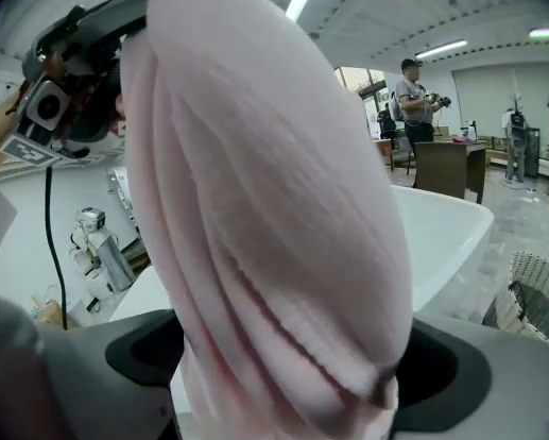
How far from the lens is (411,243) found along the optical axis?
627 mm

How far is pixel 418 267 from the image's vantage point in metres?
0.57

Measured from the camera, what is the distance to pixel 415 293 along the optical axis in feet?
1.79

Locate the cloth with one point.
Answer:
(266, 224)

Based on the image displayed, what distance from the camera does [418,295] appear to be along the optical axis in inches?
20.69

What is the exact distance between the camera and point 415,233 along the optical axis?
608 millimetres

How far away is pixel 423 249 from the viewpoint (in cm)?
56.2
